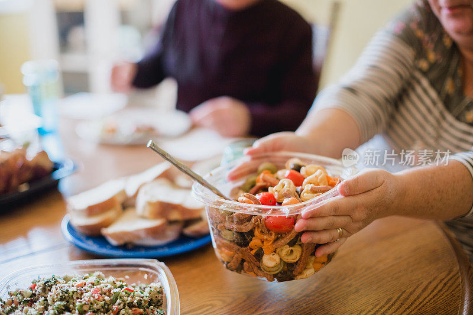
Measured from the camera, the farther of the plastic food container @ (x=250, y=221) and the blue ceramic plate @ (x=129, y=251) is the blue ceramic plate.
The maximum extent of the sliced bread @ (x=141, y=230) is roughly 4.7 inches.
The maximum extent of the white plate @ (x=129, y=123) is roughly 10.9 inches.
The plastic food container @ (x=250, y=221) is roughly 8.3 inches across.
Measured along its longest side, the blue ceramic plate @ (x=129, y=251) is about 8.7 inches.
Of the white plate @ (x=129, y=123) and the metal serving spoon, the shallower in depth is the metal serving spoon.
